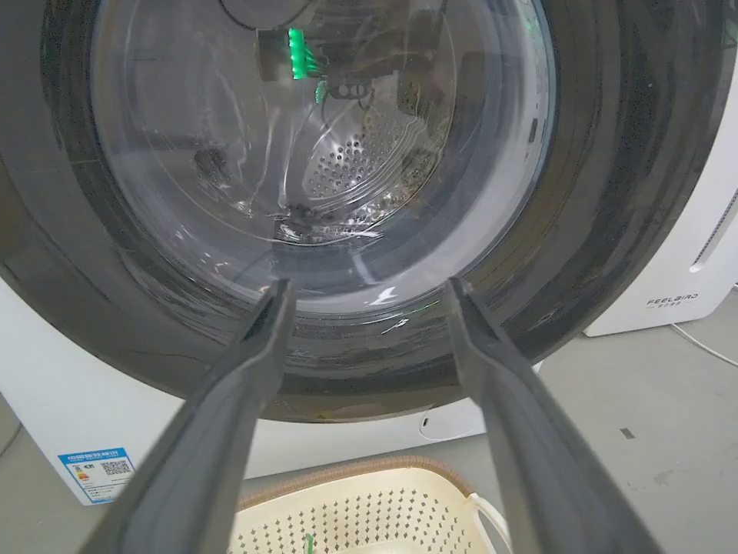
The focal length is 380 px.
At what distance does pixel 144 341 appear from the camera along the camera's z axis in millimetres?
306

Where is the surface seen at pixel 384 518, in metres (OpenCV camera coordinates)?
(0.018, 0.284, 0.443)

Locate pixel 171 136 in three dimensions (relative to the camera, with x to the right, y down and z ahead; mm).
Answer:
(-151, -108, 284)

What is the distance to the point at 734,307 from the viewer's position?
92.4cm

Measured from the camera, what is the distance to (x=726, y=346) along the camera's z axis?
0.804 metres

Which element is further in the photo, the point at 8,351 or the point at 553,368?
the point at 553,368

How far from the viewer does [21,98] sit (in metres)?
0.212

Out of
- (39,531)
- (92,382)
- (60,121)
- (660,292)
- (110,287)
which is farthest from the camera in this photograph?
(660,292)

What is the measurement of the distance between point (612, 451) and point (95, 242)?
2.445 ft

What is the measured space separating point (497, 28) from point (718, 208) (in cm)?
64.2

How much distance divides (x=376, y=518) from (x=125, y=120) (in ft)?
1.543

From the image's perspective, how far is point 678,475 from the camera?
565 millimetres

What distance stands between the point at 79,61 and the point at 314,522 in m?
0.464

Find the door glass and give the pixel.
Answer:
(367, 285)

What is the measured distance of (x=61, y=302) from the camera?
0.890ft

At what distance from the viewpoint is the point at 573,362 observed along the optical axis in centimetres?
75.8

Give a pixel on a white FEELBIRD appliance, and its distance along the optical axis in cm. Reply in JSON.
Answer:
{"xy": [735, 193], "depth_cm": 62.4}

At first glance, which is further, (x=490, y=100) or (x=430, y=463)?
(x=430, y=463)

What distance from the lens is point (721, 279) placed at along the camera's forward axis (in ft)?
2.535
